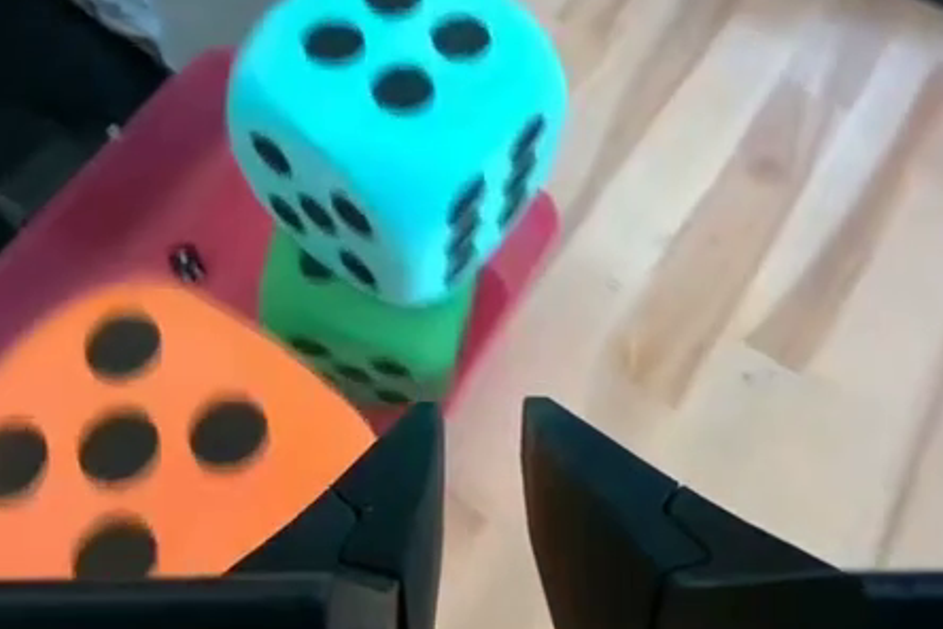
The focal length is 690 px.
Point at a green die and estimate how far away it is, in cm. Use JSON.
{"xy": [374, 345], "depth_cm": 25.1}
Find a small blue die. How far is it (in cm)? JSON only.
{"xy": [398, 105], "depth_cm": 18.5}
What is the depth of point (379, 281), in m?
0.224
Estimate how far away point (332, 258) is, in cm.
23.7
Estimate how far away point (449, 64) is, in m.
0.191
